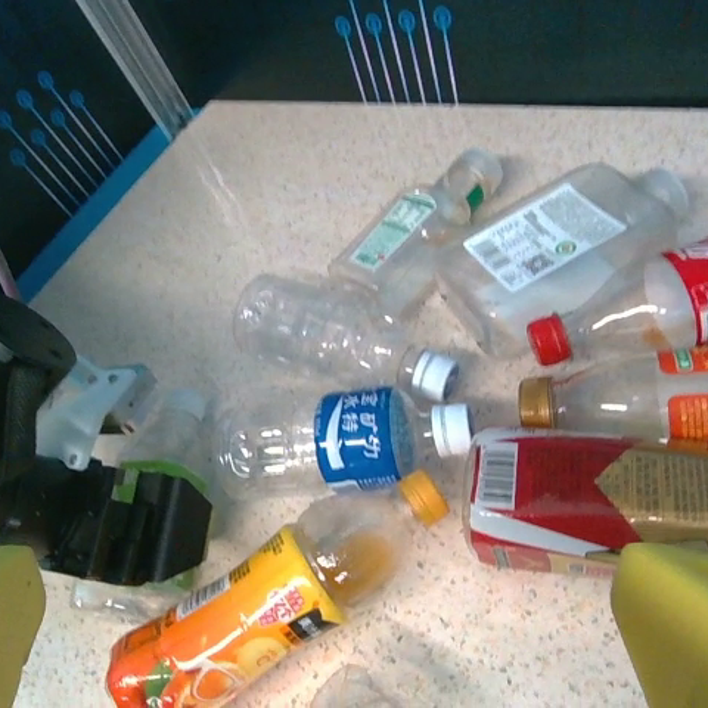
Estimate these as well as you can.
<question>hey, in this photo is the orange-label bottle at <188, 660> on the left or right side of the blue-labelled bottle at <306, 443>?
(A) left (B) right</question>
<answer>(A) left</answer>
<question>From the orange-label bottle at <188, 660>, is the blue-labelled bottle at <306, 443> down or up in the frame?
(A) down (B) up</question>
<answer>(B) up</answer>
